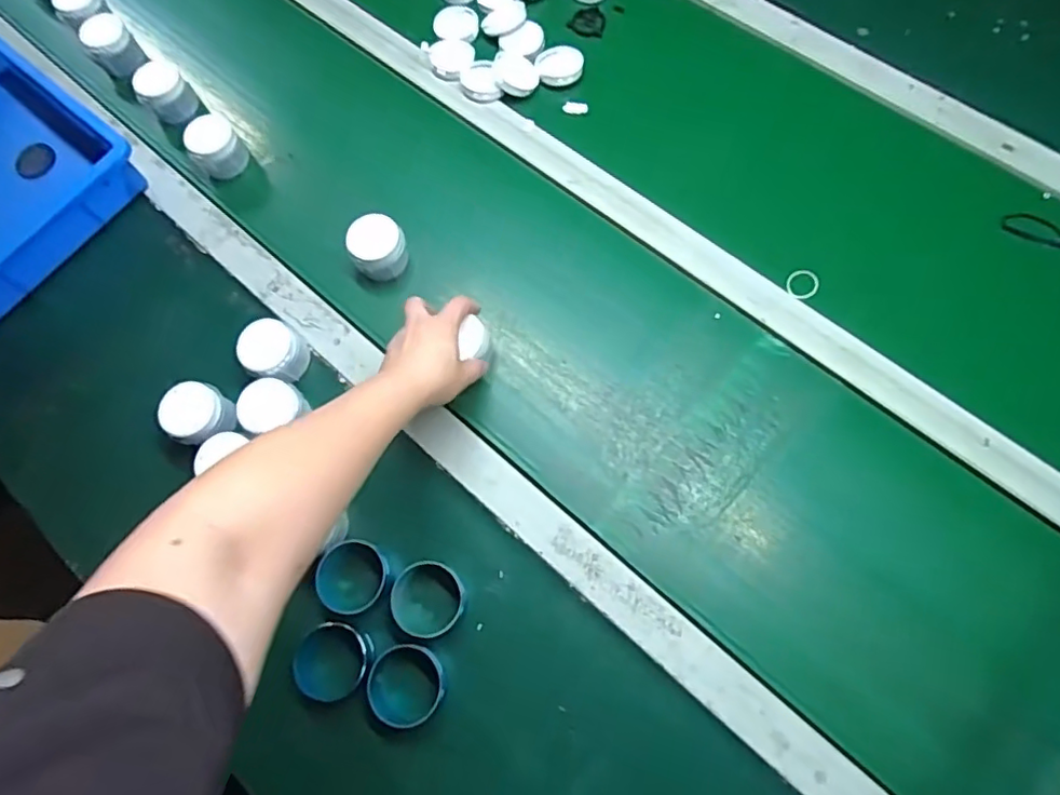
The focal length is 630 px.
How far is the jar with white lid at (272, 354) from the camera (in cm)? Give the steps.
Endpoints: (235, 350), (310, 350)
Physical size: about 8.5 cm
Apparent size = 310 - 235 = 75 px
Depth = focal length * physical size / apparent size = 630 * 8.5 / 75 = 71.4 cm
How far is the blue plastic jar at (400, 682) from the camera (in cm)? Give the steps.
Endpoints: (405, 643), (405, 731)
Physical size: about 8.3 cm
Apparent size = 731 - 643 = 88 px
Depth = focal length * physical size / apparent size = 630 * 8.3 / 88 = 59.4 cm
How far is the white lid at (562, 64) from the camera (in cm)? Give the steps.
Endpoints: (533, 63), (584, 63)
Physical size: about 6.8 cm
Apparent size = 584 - 533 = 51 px
Depth = focal length * physical size / apparent size = 630 * 6.8 / 51 = 84.0 cm
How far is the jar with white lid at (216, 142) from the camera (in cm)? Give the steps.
Endpoints: (195, 118), (236, 177)
Physical size: about 9.3 cm
Apparent size = sqrt((236 - 195)^2 + (177 - 118)^2) = 72 px
Depth = focal length * physical size / apparent size = 630 * 9.3 / 72 = 81.4 cm
